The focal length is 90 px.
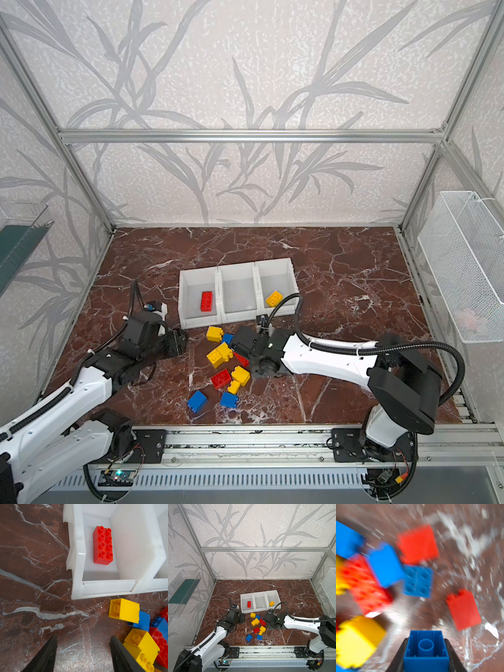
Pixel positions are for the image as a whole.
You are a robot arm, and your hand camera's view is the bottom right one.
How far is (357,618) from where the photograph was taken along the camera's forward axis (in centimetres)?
12.2

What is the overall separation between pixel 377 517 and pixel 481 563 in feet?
0.47

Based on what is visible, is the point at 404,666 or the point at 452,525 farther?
the point at 452,525

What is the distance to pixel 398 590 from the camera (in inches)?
5.17

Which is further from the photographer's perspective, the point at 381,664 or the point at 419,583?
the point at 381,664

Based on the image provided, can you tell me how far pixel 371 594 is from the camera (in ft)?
0.37

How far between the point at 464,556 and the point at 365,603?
133mm

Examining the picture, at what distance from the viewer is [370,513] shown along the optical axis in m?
0.12

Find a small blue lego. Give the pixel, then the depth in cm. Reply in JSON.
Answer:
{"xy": [426, 651], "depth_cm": 7.5}

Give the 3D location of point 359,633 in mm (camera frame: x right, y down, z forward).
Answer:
(-67, 47, 109)

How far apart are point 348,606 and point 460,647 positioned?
169mm

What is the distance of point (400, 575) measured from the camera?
0.11 metres

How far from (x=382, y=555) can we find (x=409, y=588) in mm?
47

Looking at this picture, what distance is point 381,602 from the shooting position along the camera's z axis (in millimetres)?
113

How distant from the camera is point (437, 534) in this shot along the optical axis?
120 millimetres

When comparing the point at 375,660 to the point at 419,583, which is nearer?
the point at 419,583

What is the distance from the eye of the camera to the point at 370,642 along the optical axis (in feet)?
0.36

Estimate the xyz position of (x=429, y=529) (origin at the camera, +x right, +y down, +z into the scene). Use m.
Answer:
(0.011, -0.061, 0.106)
